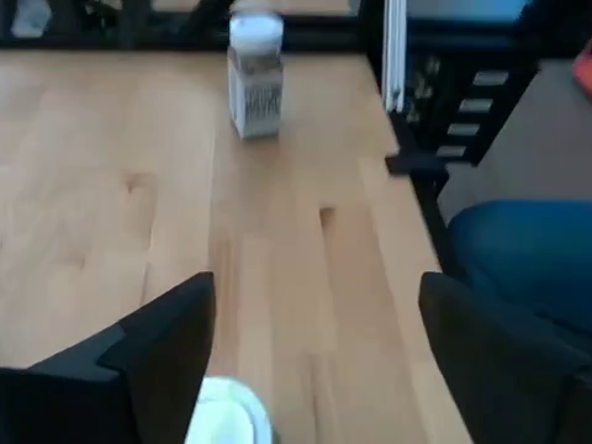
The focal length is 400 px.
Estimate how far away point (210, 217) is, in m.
0.34
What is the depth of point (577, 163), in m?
1.48
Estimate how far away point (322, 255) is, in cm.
32.2
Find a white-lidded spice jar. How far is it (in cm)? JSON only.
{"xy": [255, 69], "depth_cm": 34.3}
